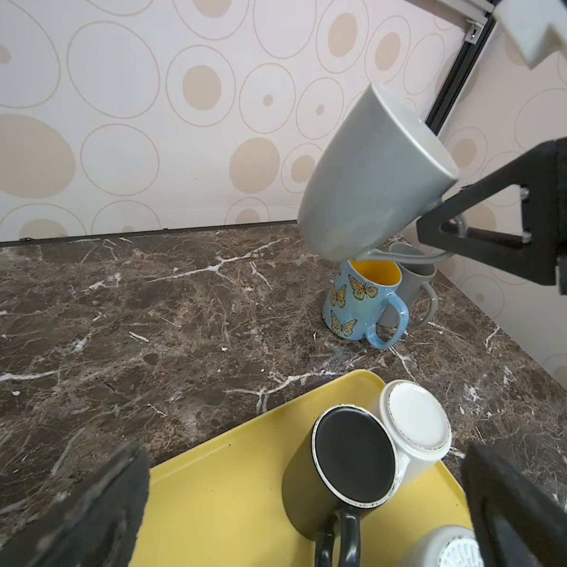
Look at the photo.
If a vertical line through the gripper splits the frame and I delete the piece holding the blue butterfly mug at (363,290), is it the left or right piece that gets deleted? right
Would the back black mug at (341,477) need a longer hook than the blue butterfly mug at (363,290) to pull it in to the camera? no
